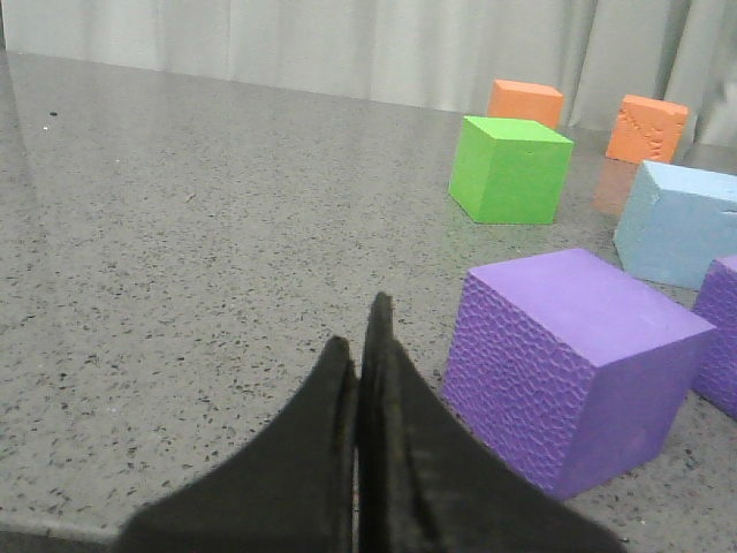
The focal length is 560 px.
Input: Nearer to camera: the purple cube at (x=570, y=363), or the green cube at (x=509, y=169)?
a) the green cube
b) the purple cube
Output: b
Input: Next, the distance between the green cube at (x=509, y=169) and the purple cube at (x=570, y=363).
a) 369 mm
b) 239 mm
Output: b
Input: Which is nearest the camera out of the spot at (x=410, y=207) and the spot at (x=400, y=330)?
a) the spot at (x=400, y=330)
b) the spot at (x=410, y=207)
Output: a
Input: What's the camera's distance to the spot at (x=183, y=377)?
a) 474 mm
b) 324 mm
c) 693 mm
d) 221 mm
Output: d
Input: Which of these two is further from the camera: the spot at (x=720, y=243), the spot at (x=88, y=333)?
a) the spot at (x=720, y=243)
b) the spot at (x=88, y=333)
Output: a
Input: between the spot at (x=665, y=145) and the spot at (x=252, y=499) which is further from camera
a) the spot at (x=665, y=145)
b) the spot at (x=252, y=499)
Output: a
